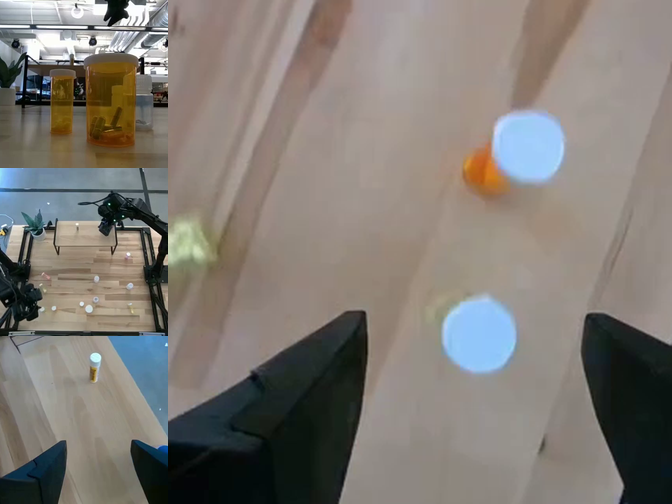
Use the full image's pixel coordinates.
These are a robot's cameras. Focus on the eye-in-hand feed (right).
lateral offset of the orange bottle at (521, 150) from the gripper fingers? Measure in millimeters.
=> 20 millimeters to the right
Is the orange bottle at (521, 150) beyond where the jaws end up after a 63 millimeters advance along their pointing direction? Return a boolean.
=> true
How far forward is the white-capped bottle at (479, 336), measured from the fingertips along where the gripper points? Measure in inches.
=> 2.6 inches
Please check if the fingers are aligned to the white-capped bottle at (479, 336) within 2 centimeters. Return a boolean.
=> false
